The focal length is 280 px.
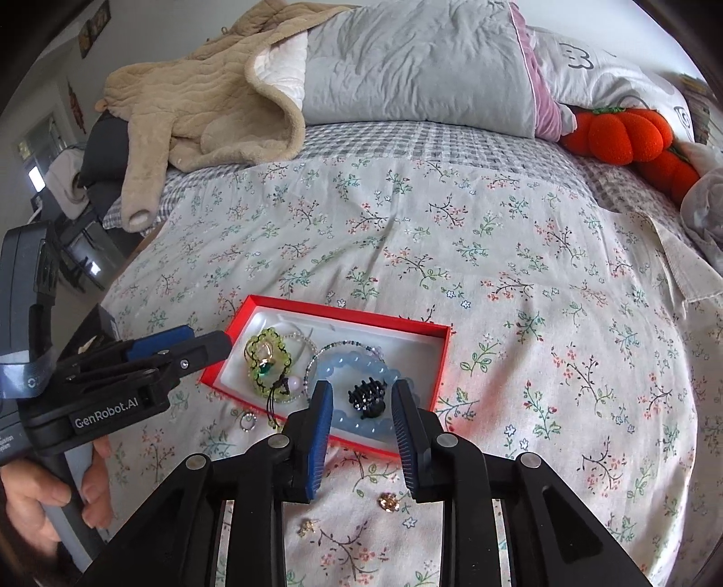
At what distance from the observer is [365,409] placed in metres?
0.169

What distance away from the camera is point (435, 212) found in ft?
1.155

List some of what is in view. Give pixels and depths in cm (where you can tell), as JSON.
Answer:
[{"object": "red box", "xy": [441, 357], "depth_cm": 18.1}, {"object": "yellow-green bracelet", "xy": [267, 357]}, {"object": "silver ring", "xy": [247, 422]}, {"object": "blue bead bracelet", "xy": [357, 364]}, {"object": "beige fleece jacket", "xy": [204, 104], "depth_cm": 58.7}]

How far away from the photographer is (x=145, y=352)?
0.514 ft

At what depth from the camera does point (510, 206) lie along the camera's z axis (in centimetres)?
31.8

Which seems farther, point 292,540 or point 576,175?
point 576,175

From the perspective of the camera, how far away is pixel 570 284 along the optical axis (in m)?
0.261

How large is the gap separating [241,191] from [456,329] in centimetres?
46.2

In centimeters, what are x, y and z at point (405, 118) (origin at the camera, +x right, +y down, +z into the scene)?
(10.2, -48.0, 53.8)

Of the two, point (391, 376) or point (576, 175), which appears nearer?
point (391, 376)

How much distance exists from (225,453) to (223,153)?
638 millimetres

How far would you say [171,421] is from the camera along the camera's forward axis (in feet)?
0.759

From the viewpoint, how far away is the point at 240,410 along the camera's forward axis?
235 millimetres

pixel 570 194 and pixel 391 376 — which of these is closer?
pixel 391 376

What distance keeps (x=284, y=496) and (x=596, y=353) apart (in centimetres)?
28.2

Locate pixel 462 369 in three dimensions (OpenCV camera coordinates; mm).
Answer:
(84, 43, 221)

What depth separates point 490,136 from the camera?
0.481m

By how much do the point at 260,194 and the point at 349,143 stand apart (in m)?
0.196
